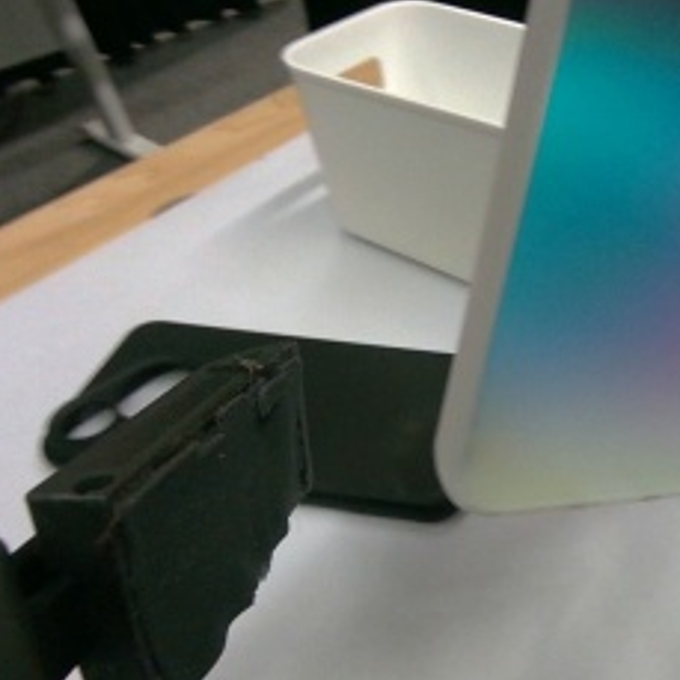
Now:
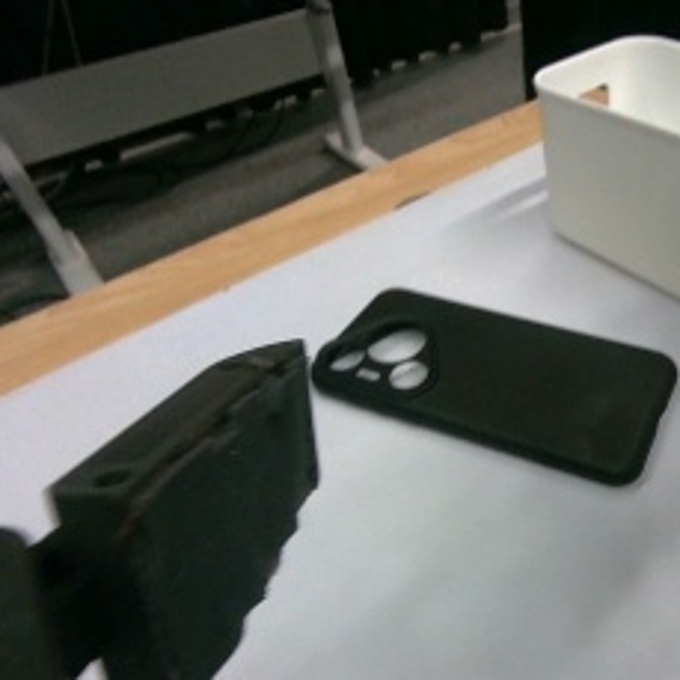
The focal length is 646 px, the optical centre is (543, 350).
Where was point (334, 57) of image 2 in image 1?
[74, 31]
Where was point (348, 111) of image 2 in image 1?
[106, 93]
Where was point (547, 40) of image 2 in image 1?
[331, 3]
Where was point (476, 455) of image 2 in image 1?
hidden
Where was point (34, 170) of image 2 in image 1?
out of view
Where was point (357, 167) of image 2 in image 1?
[128, 158]
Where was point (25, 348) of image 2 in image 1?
out of view
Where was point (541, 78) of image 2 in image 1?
[292, 55]
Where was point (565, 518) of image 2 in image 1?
[385, 570]
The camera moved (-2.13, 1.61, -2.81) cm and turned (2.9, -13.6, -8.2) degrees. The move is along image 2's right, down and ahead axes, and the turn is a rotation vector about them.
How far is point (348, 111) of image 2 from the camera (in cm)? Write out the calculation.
Match in image 1: (106, 93)
Lens distortion: small
With the camera's turn undone = (106, 93) rotated by (-2.9, 13.6, 8.2) degrees = (339, 114)
Shift in x = 339 - 348 = -9 px, too small to triangulate
Depth ≈ 169.5 cm
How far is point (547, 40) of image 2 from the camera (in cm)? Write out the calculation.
Match in image 1: (331, 3)
Lens distortion: small
With the camera's turn undone = (331, 3) rotated by (-2.9, 13.6, 8.2) degrees = (539, 42)
Shift in x = 539 - 547 = -8 px, too small to triangulate
Depth ≈ 139.0 cm
